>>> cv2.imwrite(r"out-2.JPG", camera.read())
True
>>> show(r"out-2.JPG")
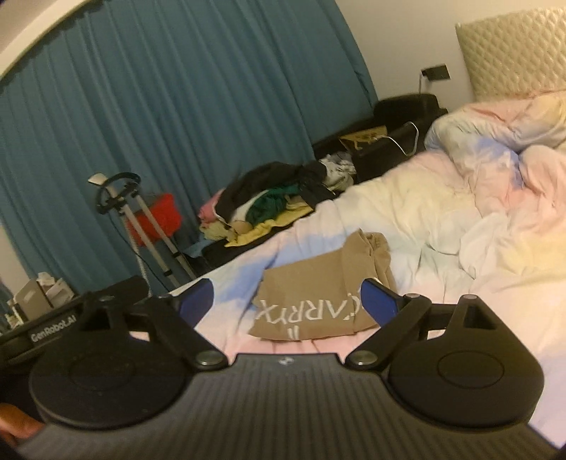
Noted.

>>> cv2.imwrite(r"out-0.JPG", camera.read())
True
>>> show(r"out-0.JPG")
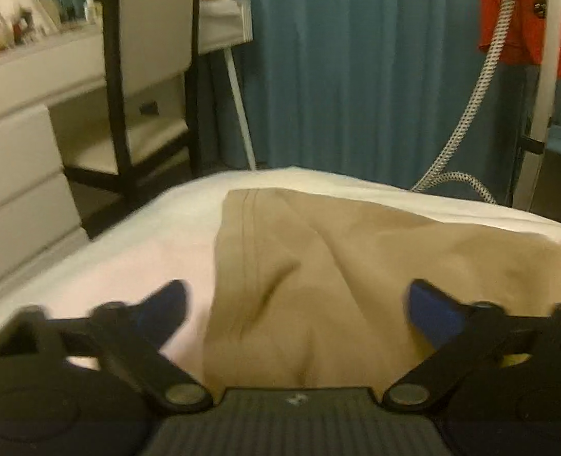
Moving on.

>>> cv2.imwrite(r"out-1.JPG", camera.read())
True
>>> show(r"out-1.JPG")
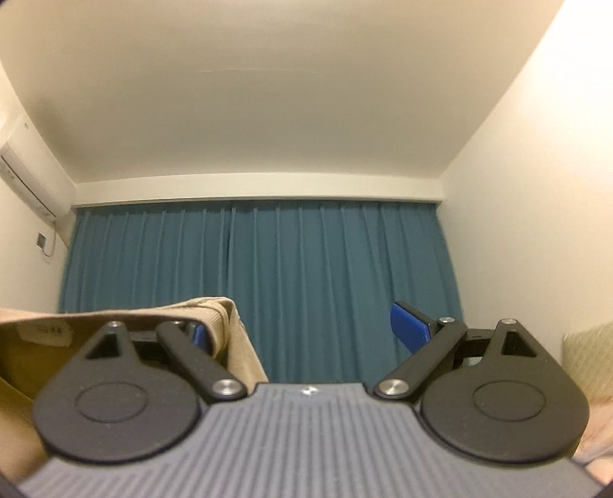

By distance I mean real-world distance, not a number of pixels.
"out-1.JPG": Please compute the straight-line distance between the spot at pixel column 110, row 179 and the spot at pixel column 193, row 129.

932 mm

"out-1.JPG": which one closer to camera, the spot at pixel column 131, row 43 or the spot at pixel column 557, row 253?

The spot at pixel column 131, row 43

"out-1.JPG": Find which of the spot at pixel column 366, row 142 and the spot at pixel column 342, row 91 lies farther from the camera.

The spot at pixel column 366, row 142

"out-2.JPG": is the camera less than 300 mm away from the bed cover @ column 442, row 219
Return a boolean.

False

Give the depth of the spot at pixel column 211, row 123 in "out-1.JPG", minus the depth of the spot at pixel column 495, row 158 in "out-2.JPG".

1012 mm

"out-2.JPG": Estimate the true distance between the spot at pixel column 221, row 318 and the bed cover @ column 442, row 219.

514 mm

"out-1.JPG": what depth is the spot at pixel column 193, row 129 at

1528 mm

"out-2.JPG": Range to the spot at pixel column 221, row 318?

528 mm

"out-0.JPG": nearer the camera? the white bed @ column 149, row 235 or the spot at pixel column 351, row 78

The white bed @ column 149, row 235

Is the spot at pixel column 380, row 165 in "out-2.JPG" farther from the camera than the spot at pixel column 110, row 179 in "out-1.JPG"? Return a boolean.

False

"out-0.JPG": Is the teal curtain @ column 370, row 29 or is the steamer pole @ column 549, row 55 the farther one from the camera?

The teal curtain

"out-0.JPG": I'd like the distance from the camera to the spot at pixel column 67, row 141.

912 mm

